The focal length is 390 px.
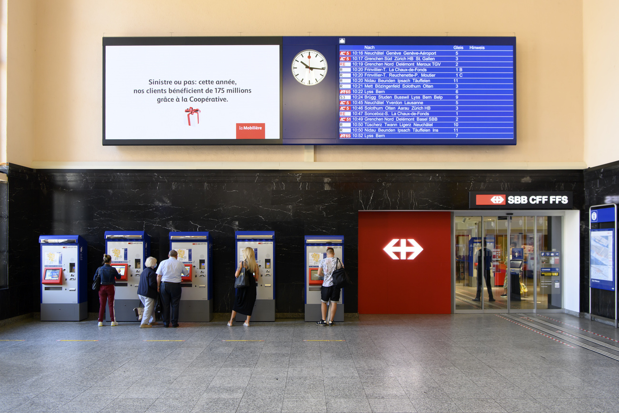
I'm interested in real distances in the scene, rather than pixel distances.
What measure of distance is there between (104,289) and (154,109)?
3903mm

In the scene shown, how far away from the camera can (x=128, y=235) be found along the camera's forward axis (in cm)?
802

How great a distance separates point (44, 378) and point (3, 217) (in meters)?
4.59

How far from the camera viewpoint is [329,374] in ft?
16.6

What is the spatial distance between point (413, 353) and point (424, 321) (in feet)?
7.79

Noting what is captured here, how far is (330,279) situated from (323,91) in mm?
4055

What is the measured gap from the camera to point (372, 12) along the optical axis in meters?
8.70

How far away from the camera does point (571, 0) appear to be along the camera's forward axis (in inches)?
346

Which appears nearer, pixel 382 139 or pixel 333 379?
pixel 333 379

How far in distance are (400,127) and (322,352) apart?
5006mm

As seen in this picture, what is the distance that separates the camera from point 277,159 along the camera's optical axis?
342 inches

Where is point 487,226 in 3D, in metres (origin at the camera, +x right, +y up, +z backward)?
(4.21, -0.48, -9.14)

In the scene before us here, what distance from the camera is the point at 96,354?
5879 millimetres

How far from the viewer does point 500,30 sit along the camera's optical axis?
28.7 feet

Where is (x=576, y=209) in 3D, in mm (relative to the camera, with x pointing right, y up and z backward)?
(6047, -65, -8781)

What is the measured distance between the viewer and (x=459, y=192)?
343 inches

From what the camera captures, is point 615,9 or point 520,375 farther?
point 615,9

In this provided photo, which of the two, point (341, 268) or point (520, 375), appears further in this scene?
point (341, 268)

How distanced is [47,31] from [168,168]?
4109mm

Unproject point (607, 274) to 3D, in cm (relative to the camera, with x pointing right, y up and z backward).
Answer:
(611, -140, -795)

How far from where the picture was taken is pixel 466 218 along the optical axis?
9156 mm
